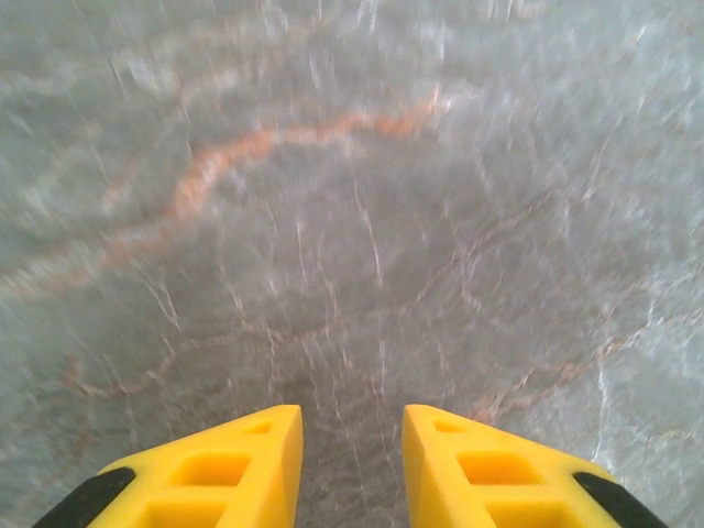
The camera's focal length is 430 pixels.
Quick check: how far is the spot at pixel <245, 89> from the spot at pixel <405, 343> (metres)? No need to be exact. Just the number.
0.08
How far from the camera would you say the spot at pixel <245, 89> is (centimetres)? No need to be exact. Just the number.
11
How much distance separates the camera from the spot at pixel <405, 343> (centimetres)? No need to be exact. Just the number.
13
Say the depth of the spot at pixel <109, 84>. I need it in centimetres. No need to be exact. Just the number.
10
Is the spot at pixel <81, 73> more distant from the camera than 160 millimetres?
no
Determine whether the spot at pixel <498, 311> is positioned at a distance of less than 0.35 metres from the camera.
yes
